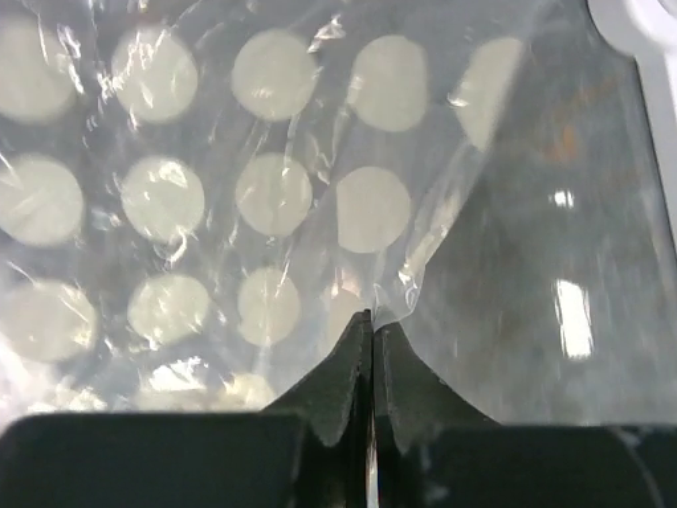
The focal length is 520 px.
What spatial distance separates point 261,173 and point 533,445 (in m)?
0.210

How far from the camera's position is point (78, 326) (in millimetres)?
242

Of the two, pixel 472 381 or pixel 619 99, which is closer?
pixel 619 99

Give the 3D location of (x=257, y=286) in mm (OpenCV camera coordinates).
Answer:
(-36, 15, 241)

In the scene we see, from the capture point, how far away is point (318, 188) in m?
0.233

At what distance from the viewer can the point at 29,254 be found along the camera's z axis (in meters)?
0.235

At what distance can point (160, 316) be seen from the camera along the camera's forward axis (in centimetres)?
24.4

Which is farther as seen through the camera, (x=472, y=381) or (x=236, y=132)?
(x=472, y=381)

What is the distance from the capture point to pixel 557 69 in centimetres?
22.0

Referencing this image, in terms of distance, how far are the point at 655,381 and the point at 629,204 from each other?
10.4 cm

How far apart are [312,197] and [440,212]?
0.059m

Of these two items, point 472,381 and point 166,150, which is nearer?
point 166,150

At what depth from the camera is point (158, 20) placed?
0.711 feet

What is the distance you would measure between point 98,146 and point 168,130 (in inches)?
1.19

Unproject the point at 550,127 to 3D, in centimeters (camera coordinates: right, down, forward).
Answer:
(9.6, -5.7, 22.8)

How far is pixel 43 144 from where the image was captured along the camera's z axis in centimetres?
22.6

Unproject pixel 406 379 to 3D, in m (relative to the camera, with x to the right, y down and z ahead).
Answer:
(0.013, 0.023, 0.096)

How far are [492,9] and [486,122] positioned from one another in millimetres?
46

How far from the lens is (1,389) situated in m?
0.242

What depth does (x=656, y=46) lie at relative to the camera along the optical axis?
199 mm

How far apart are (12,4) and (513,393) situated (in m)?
0.288
